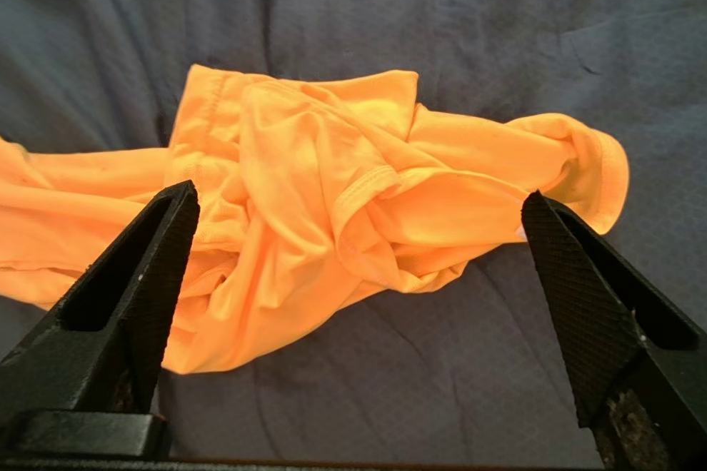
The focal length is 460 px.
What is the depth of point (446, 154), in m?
0.301
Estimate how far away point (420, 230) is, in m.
0.285
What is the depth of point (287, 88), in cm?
30.5
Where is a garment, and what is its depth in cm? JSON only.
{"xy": [363, 188], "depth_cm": 26.2}
